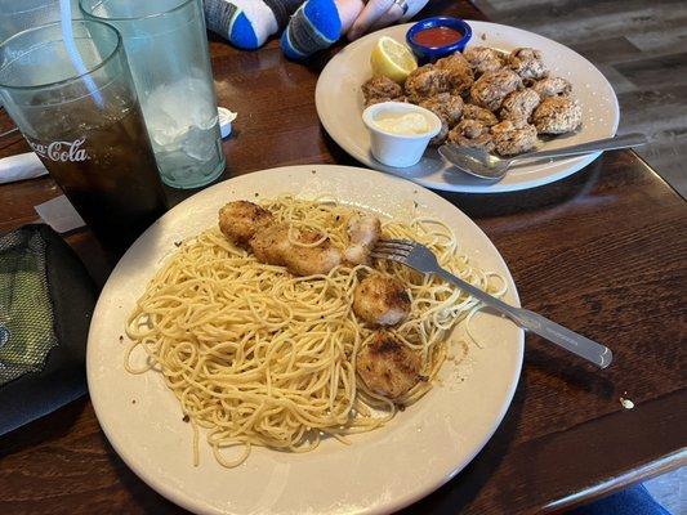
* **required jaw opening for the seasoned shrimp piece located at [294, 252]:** 3.0 cm.
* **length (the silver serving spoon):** 16.3 cm.
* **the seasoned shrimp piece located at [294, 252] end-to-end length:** 6.5 cm.
